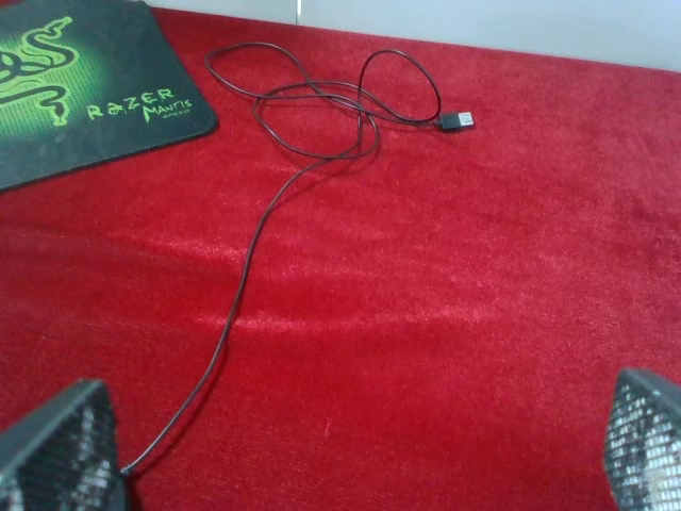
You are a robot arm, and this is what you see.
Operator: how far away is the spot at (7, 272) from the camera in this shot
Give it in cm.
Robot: 43.7 cm, roughly.
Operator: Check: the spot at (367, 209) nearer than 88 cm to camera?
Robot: yep
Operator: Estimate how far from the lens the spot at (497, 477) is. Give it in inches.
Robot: Maybe 14.7 in.
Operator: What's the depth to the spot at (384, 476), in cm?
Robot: Somewhere near 37.0 cm.
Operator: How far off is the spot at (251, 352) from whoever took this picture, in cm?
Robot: 41.3 cm, roughly.
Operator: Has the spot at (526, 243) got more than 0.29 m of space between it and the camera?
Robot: yep
